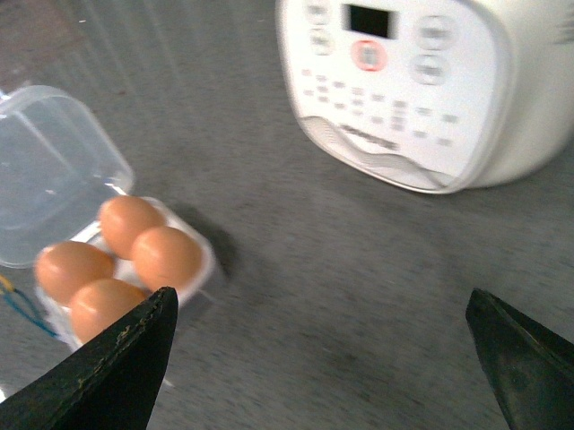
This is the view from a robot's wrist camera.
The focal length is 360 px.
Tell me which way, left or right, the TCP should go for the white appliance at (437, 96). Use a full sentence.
To grasp the white appliance at (437, 96), the jaws have to slide right.
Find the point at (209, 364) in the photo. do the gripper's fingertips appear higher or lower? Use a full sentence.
The gripper's fingertips are higher in the photo.
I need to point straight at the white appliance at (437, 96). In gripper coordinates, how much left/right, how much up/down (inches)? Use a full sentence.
The in-plane displacement from the gripper axis to the white appliance at (437, 96) amounts to 2.8 inches to the right and 1.3 inches up.
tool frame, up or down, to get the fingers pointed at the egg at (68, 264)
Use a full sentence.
In the end effector's frame, pointing straight at the egg at (68, 264) requires the gripper to move down.
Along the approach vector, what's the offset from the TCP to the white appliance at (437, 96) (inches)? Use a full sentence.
To be level with the white appliance at (437, 96), the gripper must still advance 4.8 inches.
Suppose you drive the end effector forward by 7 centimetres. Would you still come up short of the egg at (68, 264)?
Yes.
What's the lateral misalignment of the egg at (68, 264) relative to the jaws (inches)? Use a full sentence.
The TCP must translate sideways to align with the egg at (68, 264), by 5.8 inches to the left.
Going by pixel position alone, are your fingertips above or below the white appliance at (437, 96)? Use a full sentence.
In the photo, the fingertips are below the white appliance at (437, 96).
